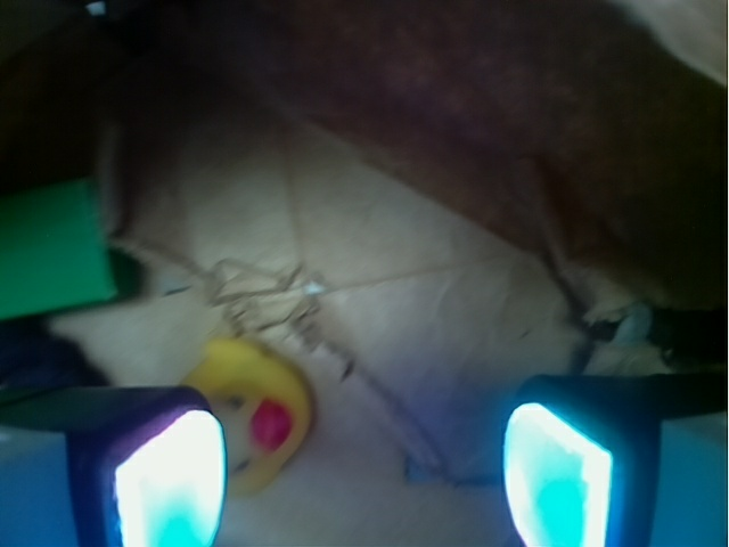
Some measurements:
Tell me how far into the scene the spot at [26, 244] sits, measured from the camera. In inches, please. approximately 3.3 in
How much distance separates the camera from the spot at [452, 171]? In inches, please. approximately 3.9 in
Compute the depth of the spot at [351, 447] in camera coordinates. In inches, please. approximately 3.6 in
Is the spot at [293, 105] more distant from the camera than 2.1 in? yes
depth of the spot at [368, 381]
In inches, please. approximately 3.7 in
